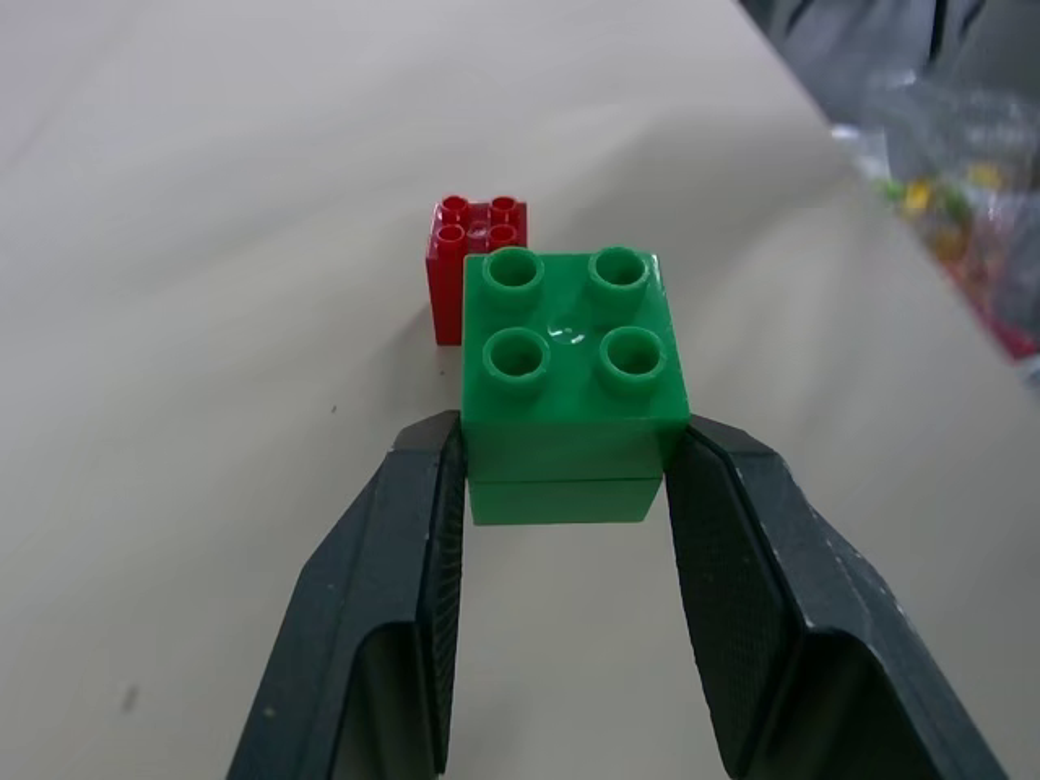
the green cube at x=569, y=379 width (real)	3.2 centimeters
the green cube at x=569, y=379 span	4.6 centimeters
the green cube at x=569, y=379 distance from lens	9.3 centimeters
